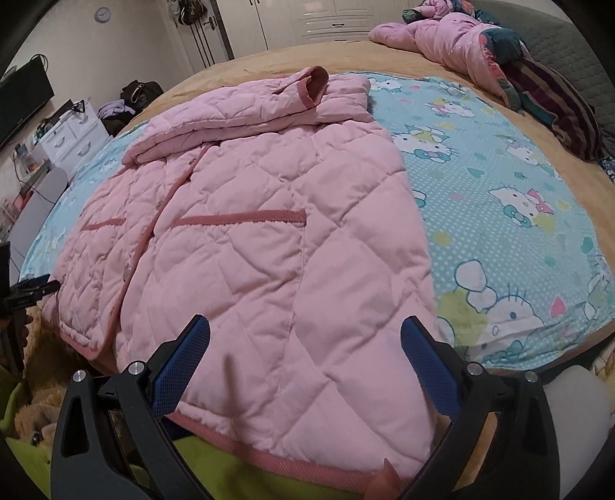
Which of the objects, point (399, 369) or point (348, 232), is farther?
point (348, 232)

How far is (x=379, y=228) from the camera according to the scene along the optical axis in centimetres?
15.8

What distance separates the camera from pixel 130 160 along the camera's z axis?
371 mm

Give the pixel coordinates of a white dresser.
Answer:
(73, 134)

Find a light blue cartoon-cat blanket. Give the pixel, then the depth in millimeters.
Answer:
(499, 184), 214 millimeters

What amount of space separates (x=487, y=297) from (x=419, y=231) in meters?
0.081

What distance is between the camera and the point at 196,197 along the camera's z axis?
0.236m

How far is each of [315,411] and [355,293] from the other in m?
0.070

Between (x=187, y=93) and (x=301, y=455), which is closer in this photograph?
(x=301, y=455)

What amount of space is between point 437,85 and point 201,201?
0.617 m

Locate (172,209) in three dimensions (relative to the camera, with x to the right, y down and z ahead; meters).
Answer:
(-0.150, -0.049, 0.233)

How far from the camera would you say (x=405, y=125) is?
31.3 cm

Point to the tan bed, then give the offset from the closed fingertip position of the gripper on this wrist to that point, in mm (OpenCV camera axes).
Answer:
(268, 57), offset (-208, -1145, 859)

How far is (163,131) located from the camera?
0.316m

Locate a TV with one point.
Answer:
(23, 100)

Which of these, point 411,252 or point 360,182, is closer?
point 411,252

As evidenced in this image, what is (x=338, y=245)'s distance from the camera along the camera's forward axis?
159 mm

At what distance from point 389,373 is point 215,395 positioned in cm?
10.3

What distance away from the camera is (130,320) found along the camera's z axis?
0.163 metres

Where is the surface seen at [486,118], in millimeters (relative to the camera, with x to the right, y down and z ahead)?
(378, -280, 319)

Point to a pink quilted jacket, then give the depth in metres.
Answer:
[246,246], 0.175 metres

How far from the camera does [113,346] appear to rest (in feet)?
0.522
